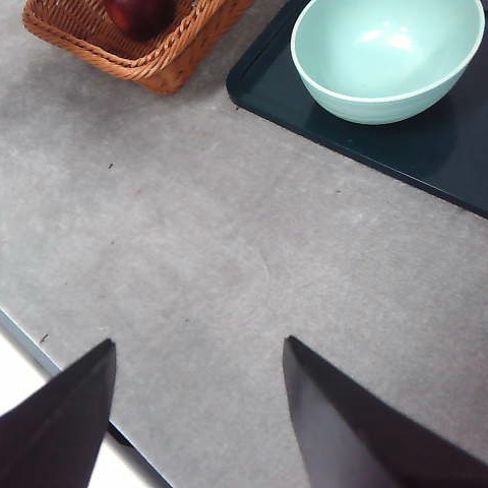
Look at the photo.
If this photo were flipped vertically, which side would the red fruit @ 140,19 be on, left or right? Left.
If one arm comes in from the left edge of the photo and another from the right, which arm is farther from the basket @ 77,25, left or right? Right.
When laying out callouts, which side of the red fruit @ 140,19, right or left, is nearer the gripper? Right.
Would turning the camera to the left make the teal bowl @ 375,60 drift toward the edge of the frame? Yes.
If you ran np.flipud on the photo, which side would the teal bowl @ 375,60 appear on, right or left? Right.
